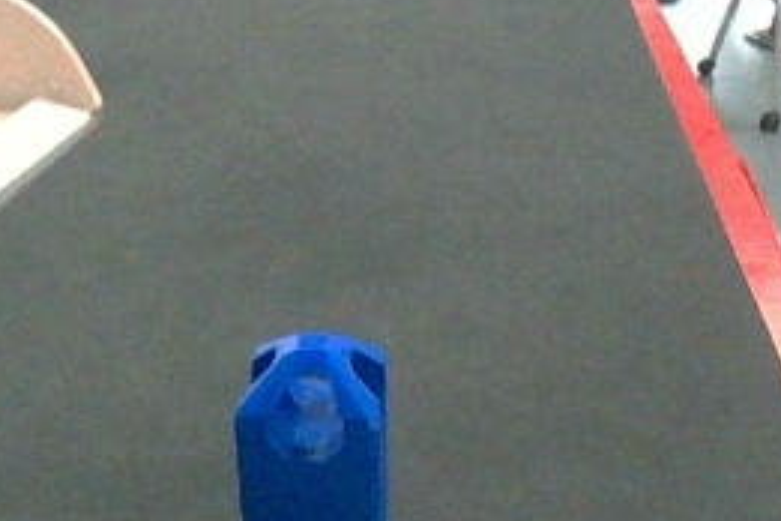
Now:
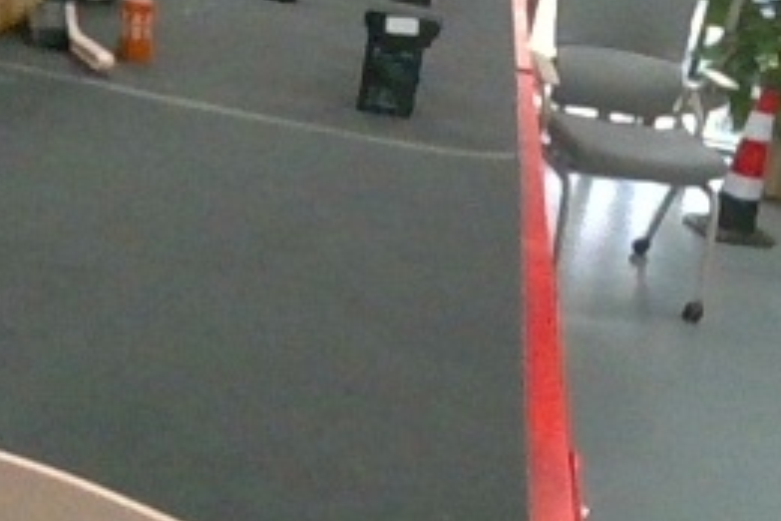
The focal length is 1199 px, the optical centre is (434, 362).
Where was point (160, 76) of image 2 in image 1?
out of view
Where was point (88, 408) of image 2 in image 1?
[263, 175]
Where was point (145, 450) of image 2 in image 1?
[329, 201]
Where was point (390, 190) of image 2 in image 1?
out of view
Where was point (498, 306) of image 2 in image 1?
[627, 58]
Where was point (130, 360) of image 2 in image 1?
[288, 135]
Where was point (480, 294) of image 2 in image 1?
[606, 51]
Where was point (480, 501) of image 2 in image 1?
[664, 208]
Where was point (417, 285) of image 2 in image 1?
[542, 50]
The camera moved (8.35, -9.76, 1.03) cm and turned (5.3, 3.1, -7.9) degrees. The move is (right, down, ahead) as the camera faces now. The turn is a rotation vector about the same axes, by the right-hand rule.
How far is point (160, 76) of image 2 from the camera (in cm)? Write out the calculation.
Same point in image 1: out of view, so can't triangulate
Estimated depth ~ 158.9 cm
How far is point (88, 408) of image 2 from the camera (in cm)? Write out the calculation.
Same point in image 1: (263, 175)
Lens distortion: small
Without the rotation = (263, 175) rotated by (-5.3, -3.1, 7.9) degrees = (218, 260)
Parallax in y = 260 - 408 = -148 px
Pixels from centre = 260 - 362 = -102 px
Depth = (focal length * move down - pixels from centre * move ahead) / parallax = (1199 * (-9.76) - (-102) * 1.03) / (-148) = (-11702.24 - (-105.06)) / (-148) = -11597.18 / (-148) = 78.4 cm
